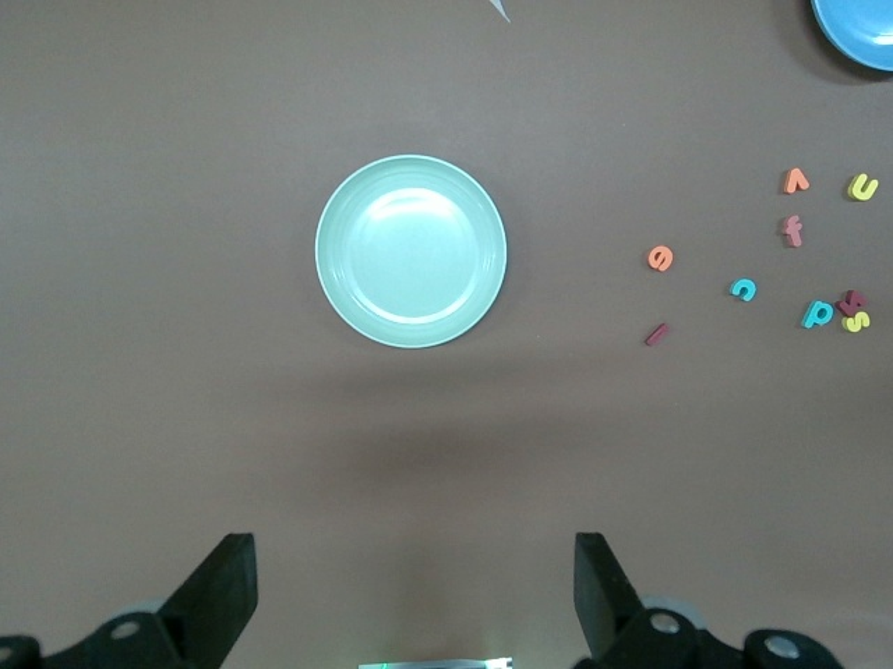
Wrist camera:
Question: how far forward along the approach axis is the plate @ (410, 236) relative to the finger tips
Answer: ~42.0 cm

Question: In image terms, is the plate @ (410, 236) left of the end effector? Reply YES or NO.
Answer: YES

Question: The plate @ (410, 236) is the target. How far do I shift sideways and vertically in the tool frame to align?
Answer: left 3.3 cm / up 13.6 cm

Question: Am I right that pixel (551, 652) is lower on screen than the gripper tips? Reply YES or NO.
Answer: YES

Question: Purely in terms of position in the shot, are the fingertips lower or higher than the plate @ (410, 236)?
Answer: lower

